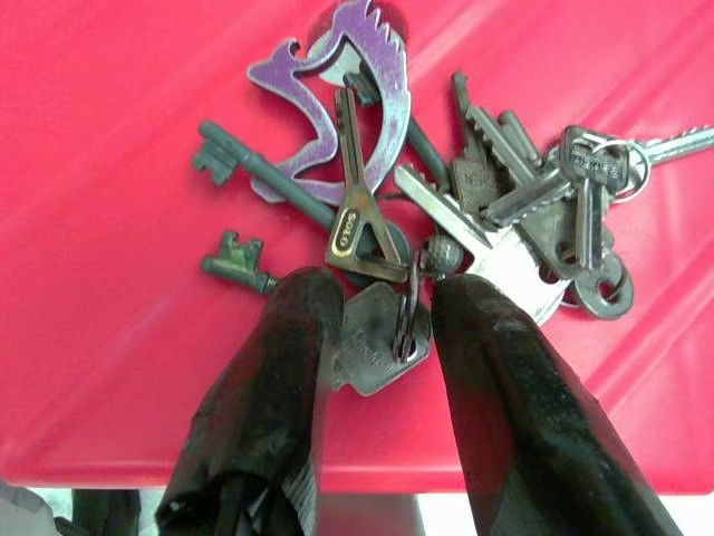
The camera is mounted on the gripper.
**Question:** Is point (692,165) in excess of 0.22m from the lens?
**Answer:** Nope.

**Question:** Let me know the depth of the purple fish-shaped charm at (393,98). Answer in m.
**Answer:** 0.116

**Question:** Range to the keys at (447,211), in m?
**Answer:** 0.108

**Question:** So is point (317,370) further from the camera than 0.1m, would you say?
**Answer:** Nope.

**Question:** What's the camera's distance to point (669,168), in m?
**Answer:** 0.129

**Question:** Taking depth into account, what's the distance between the purple fish-shaped charm at (393,98) and the keys at (447,211), in m?
**Answer:** 0.034

**Question:** How far is point (679,199) from me, looking through this camera, in m?
**Answer:** 0.127

